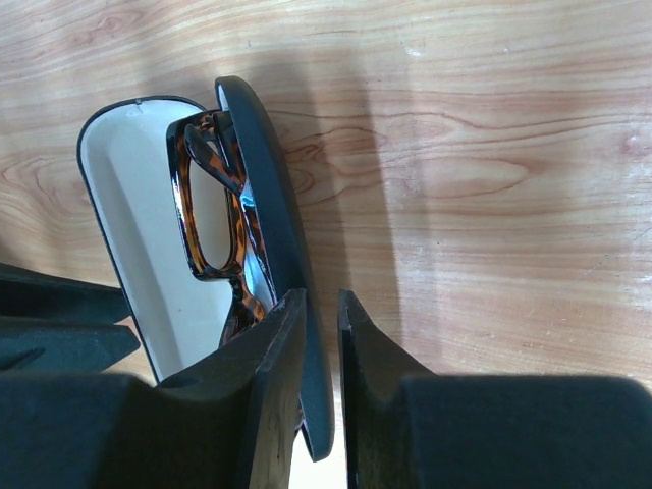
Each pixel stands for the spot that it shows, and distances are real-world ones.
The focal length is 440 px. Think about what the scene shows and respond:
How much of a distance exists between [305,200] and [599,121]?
0.371 ft

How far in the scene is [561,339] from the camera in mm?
159

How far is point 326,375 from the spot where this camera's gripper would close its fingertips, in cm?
3.7

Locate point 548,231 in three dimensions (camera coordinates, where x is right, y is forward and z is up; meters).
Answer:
(0.077, 0.148, 0.004)

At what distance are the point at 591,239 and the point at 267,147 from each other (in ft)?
0.36

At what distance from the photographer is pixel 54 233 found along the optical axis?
30.5 cm

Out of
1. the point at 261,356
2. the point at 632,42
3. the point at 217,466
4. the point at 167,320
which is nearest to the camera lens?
the point at 217,466

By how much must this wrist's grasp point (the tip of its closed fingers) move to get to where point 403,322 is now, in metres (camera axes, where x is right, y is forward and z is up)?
(0.036, 0.041, -0.015)

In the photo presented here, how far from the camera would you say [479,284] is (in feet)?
0.55

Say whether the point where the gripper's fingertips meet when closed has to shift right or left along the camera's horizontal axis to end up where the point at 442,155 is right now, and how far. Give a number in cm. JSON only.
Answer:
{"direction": "right", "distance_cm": 4.4}

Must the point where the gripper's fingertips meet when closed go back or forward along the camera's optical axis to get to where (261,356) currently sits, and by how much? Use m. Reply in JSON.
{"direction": "back", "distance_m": 0.061}

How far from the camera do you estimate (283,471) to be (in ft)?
0.31

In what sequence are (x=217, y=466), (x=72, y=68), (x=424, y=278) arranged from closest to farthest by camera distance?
(x=217, y=466) → (x=424, y=278) → (x=72, y=68)

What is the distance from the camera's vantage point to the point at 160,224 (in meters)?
0.19

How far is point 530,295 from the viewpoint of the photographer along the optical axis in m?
0.16

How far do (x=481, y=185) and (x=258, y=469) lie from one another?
4.79 inches

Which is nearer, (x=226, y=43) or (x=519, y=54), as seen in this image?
(x=519, y=54)

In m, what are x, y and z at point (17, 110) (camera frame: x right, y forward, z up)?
(-0.191, 0.274, 0.083)

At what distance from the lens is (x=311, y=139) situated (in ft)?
0.59

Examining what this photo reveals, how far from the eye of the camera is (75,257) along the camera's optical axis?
303 millimetres

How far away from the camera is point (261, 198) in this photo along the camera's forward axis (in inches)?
5.63

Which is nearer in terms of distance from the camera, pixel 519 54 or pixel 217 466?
pixel 217 466

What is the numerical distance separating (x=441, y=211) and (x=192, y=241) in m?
0.09

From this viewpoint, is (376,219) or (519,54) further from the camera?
(376,219)

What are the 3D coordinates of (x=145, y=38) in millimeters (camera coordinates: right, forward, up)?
(-84, 204, 96)

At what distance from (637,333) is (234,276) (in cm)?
14.2

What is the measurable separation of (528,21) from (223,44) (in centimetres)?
11.9
